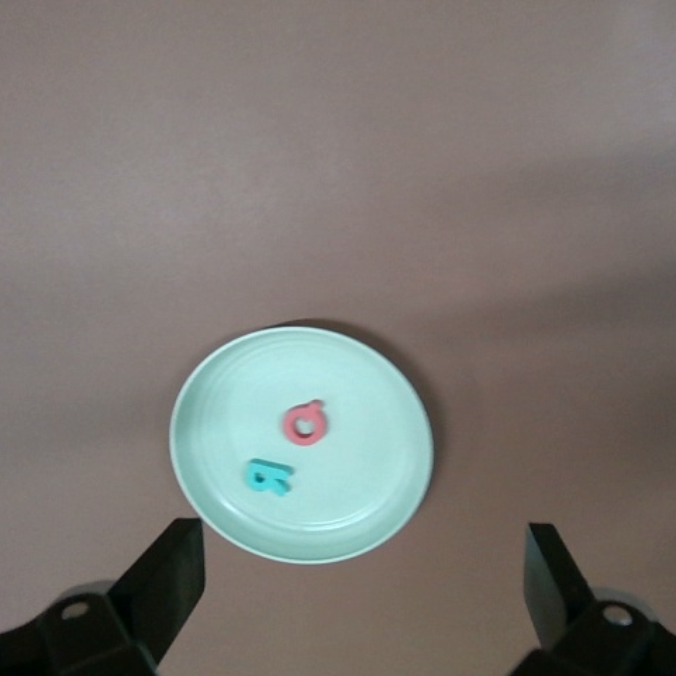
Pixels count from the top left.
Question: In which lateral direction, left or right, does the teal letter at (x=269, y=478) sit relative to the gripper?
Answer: left

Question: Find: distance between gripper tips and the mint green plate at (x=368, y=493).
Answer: 0.287 m

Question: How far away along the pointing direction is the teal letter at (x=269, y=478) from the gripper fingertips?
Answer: 0.269 m

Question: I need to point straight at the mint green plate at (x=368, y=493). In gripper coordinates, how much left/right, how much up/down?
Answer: left by 0.016 m and down by 0.084 m

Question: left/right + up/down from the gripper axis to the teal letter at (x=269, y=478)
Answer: left by 0.095 m and down by 0.069 m

